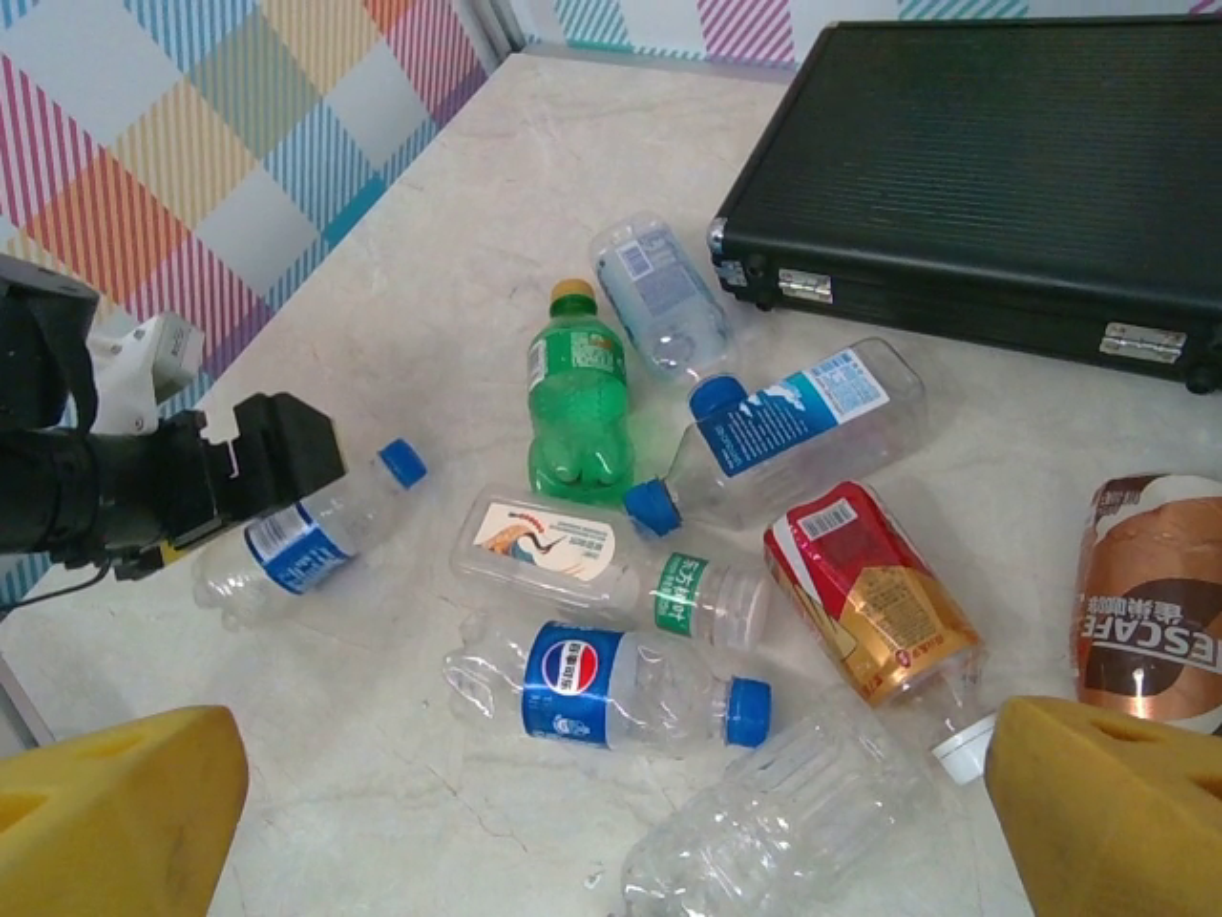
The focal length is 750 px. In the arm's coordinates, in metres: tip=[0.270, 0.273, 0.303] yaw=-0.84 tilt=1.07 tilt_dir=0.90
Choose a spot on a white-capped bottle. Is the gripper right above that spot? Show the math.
White-capped bottle: at (569, 554)
Where the gripper would land: (809, 886)
Gap right in the picture ≈ -0.092 m
Gap up in the picture ≈ 0.146 m
Picture right, in the arm's axes = (cos(yaw), sin(yaw)) = (cos(-0.84), sin(-0.84)) = (0.667, -0.745)
Picture up, in the arm's axes = (-sin(yaw), cos(yaw)) = (0.745, 0.667)
Move = gap right × picture right + gap up × picture up = -0.092 × (0.667, -0.745) + 0.146 × (0.745, 0.667) = (0.047, 0.166) m
Goal = tip + move = (0.270, 0.273) + (0.047, 0.166) = (0.317, 0.439) m
Length of the move = √(0.047² + 0.166²) = 0.173 m
Lined up (within 0.02 m)? 0.173 ≥ 0.02, so no
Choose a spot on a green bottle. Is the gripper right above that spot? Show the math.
Green bottle: at (579, 381)
Where the gripper would land: (809, 886)
Gap right in the picture ≈ -0.088 m
Gap up in the picture ≈ 0.256 m
Picture right, in the arm's axes = (cos(yaw), sin(yaw)) = (cos(-0.84), sin(-0.84)) = (0.667, -0.745)
Picture up, in the arm's axes = (-sin(yaw), cos(yaw)) = (0.745, 0.667)
Move = gap right × picture right + gap up × picture up = -0.088 × (0.667, -0.745) + 0.256 × (0.745, 0.667) = (0.132, 0.236) m
Goal = tip + move = (0.270, 0.273) + (0.132, 0.236) = (0.402, 0.509) m
Length of the move = √(0.132² + 0.236²) = 0.270 m
Lined up (within 0.02 m)? 0.270 ≥ 0.02, so no
